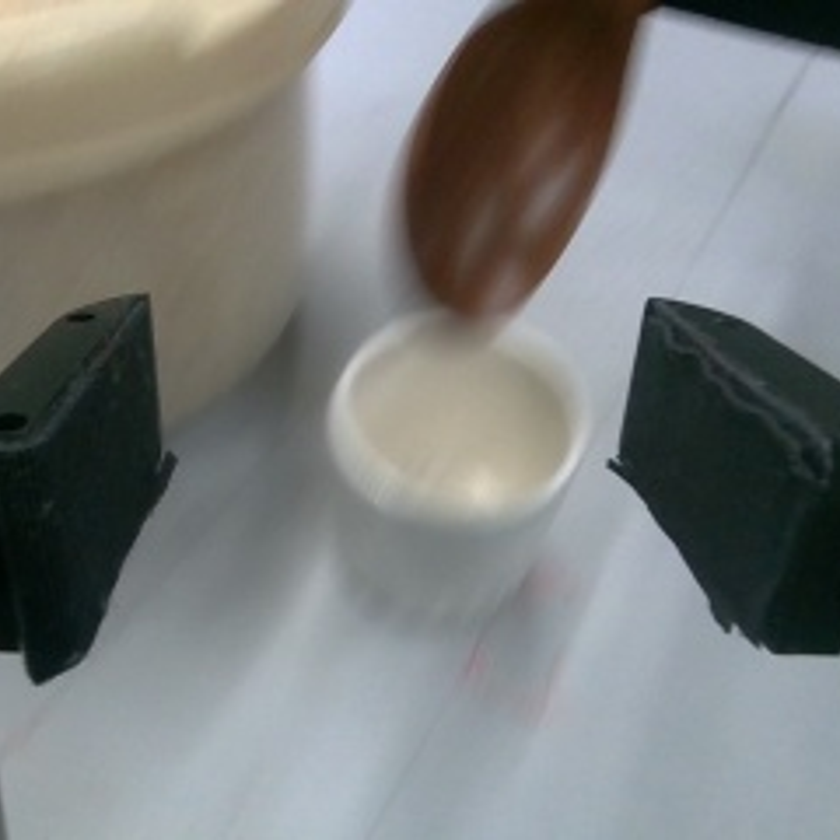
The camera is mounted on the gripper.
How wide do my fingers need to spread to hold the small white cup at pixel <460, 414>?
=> about 5.9cm
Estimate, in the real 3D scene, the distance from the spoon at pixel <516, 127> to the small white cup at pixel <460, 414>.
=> about 7.4cm
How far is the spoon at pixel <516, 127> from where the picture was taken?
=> about 18.0cm
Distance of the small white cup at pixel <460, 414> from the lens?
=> about 20.9cm
